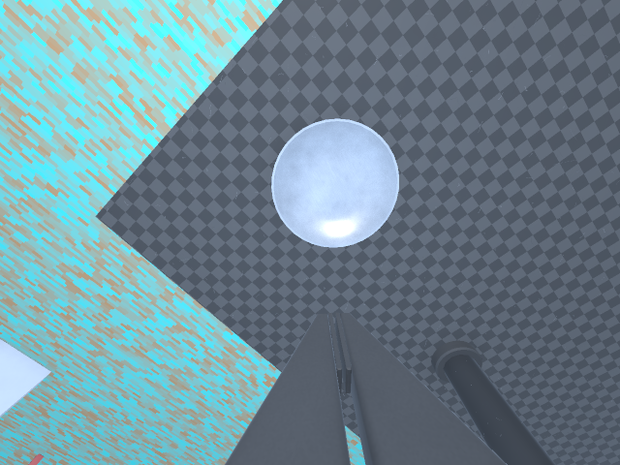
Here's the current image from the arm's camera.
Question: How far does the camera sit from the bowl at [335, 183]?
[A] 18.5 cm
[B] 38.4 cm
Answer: [B] 38.4 cm

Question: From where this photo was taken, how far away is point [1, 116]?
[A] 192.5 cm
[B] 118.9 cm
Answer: [B] 118.9 cm

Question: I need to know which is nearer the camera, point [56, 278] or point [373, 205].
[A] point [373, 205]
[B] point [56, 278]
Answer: [A] point [373, 205]

